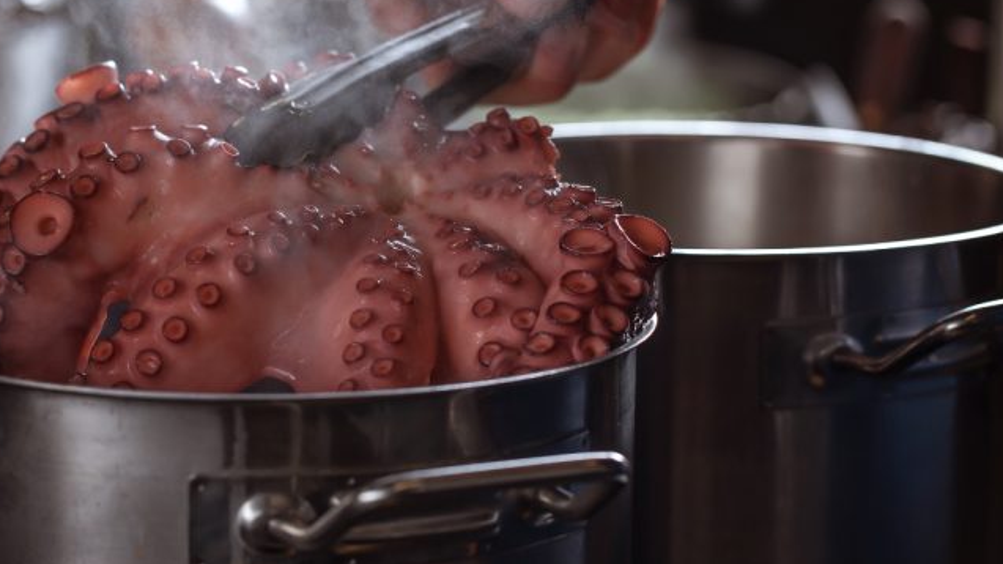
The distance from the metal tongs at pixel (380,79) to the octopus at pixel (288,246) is 0.101 metres.
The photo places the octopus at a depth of 0.899 metres.
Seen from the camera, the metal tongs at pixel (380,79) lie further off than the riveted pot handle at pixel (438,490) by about 0.170 metres.
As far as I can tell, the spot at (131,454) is 0.828 metres from the camera.
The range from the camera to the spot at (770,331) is 1.040 metres.
